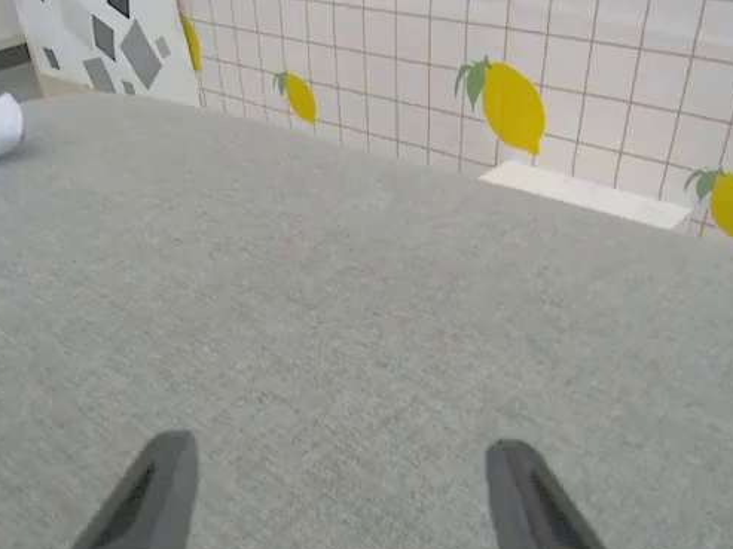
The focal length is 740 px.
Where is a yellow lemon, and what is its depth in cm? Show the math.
Pixel: (515, 110)
Opposite edges: (468, 64), (542, 138)
Size in the image = √((542 - 468)² + (138 - 64)²) = 105 px
Actual size ≈ 12.0 cm
Depth = focal length × actual size / size in the image = 740 × 12.0 / 105 = 84.6 cm
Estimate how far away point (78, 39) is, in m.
1.36
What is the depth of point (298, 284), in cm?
24.3
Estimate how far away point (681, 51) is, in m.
0.68
